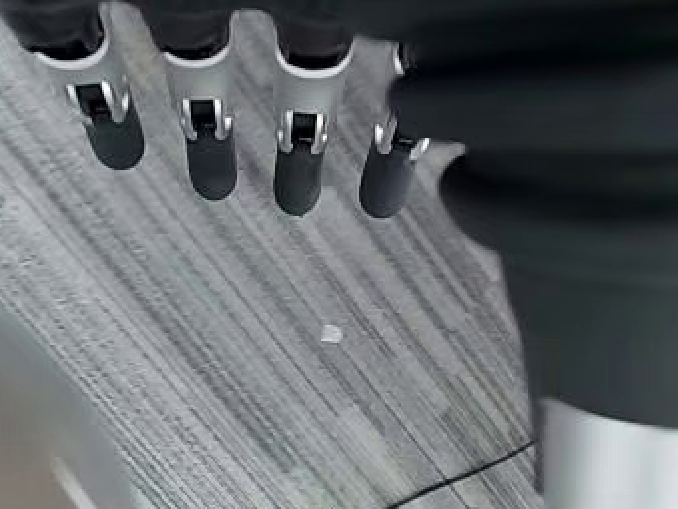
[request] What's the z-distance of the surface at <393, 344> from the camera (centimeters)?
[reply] approximately 79.1 cm
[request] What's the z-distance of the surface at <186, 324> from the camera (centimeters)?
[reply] approximately 66.0 cm
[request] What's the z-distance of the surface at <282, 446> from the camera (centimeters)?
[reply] approximately 68.3 cm
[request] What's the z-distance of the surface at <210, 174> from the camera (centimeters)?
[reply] approximately 18.4 cm
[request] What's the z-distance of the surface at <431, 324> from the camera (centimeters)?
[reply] approximately 82.8 cm
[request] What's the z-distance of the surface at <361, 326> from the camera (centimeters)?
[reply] approximately 77.4 cm
